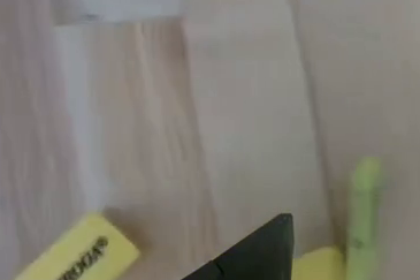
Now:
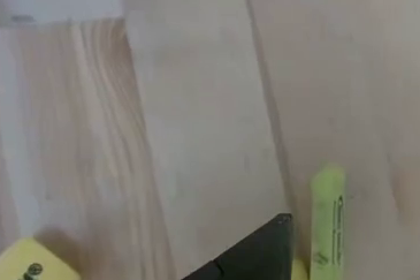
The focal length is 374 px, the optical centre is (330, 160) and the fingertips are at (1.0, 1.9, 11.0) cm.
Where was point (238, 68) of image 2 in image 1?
[283, 65]
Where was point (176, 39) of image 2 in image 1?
[227, 36]
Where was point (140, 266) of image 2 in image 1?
[190, 244]
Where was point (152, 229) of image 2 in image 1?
[202, 211]
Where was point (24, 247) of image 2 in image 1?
[91, 221]
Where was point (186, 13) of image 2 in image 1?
[236, 11]
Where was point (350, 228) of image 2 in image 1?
[384, 217]
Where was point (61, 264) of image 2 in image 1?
[123, 238]
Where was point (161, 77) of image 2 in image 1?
[213, 70]
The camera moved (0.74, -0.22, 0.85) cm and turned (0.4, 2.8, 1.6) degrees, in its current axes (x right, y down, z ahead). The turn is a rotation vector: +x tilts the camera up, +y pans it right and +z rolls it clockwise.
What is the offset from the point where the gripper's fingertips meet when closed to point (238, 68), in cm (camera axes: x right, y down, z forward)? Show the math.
In image 1: (283, 65)
Lens distortion: small
Corrected for the turn = (283, 65) rotated by (-0.4, -2.8, -1.6) degrees = (262, 69)
Shift in x = 262 - 238 = 24 px
Pixels from centre = 262 - 330 = -68 px
Depth = (focal length * move right - pixels from centre * move ahead) / shift = (374 * 0.74 - (-68) * 0.85) / 24 = (276.76 - (-57.8)) / 24 = 334.56 / 24 = 13.9 cm
Right of the camera = (x - centre x) * depth / focal length = (238 - 330) * 13.9 / 374 = -3.4 cm
Down from the camera = (y - centre y) * depth / focal length = (68 - 160) * 13.9 / 374 = -3.4 cm
Offset = (right, down, depth) - fingertips = (-3.4, -3.4, 13.9) - (1.0, 1.9, 11.0) = (-4.4, -5.3, 2.9) cm
If I closed now, would that point be between the fingertips? no
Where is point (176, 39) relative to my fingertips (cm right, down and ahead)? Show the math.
In image 1: (227, 36)
Lens distortion: small
Corrected for the turn = (227, 36) rotated by (-0.4, -2.8, -1.6) degrees = (204, 40)
Shift in x = 204 - 176 = 28 px
Pixels from centre = 204 - 330 = -126 px
Depth = (focal length * move right - pixels from centre * move ahead) / shift = (374 * 0.74 - (-126) * 0.85) / 28 = (276.76 - (-107.1)) / 28 = 383.86 / 28 = 13.7 cm
Right of the camera = (x - centre x) * depth / focal length = (176 - 330) * 13.7 / 374 = -5.6 cm
Down from the camera = (y - centre y) * depth / focal length = (39 - 160) * 13.7 / 374 = -4.4 cm
Offset = (right, down, depth) - fingertips = (-5.6, -4.4, 13.7) - (1.0, 1.9, 11.0) = (-6.6, -6.3, 2.7) cm
If I closed now, would that point be between the fingertips? no
